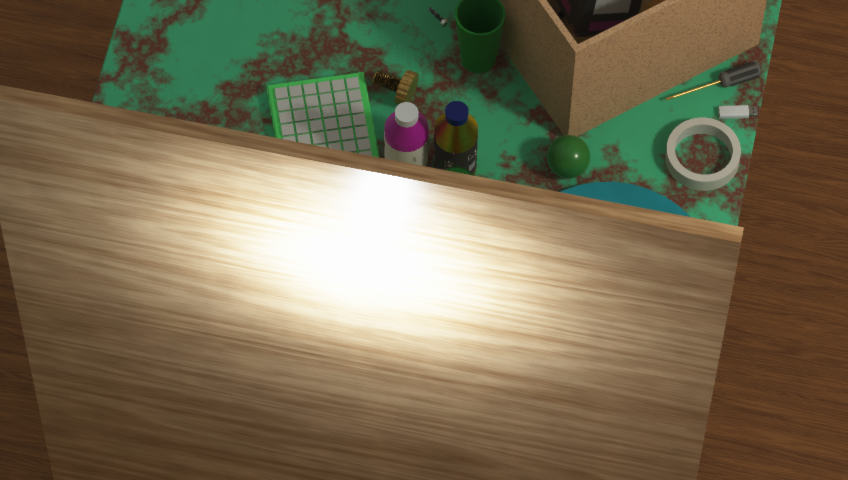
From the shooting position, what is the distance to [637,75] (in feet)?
14.458

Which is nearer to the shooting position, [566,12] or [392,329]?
[392,329]

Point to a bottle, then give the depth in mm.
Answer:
[406,135], 4333 mm

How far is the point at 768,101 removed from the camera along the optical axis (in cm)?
545.9

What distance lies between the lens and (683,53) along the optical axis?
14.526 feet

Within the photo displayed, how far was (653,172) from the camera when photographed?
4.430m

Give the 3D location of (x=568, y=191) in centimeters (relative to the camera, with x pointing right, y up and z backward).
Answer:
(18.8, 6.3, -439.8)

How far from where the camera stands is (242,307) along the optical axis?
164.49 inches

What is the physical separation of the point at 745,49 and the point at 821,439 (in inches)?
34.51

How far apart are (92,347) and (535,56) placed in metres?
0.688

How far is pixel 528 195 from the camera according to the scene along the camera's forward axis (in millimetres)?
3801

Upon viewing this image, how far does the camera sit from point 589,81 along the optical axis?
4346 millimetres

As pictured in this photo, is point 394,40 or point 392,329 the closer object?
point 392,329

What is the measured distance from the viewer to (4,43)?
18.044 feet

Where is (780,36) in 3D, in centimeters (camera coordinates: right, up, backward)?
(58.1, 33.2, -551.9)

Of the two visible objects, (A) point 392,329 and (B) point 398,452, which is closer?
(A) point 392,329

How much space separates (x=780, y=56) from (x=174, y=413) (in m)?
1.458

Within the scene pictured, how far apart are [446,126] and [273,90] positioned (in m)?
0.279
